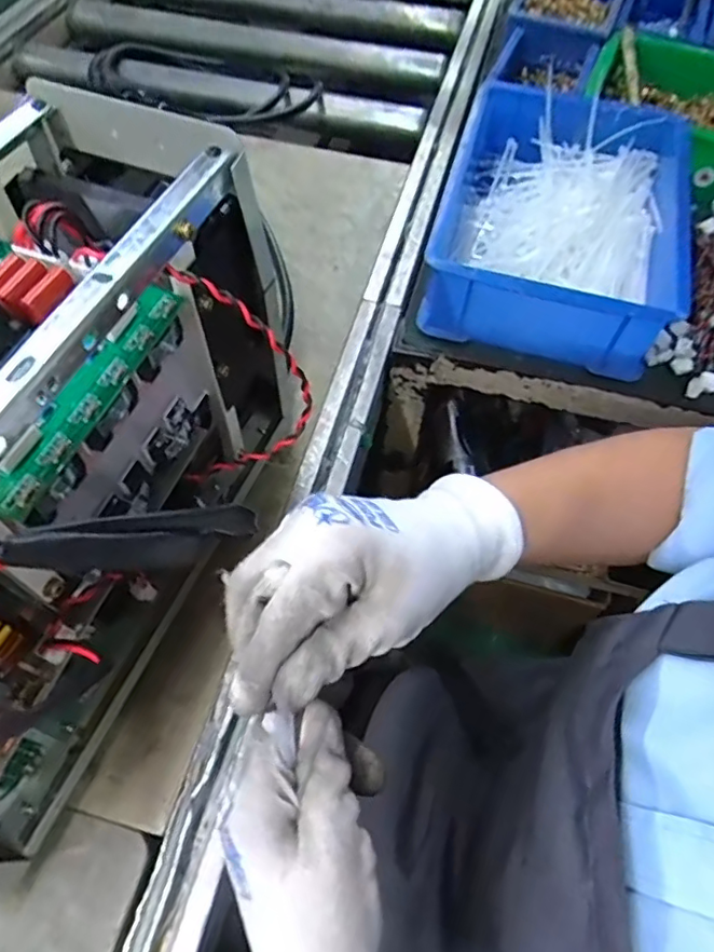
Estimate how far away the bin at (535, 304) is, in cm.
57.1
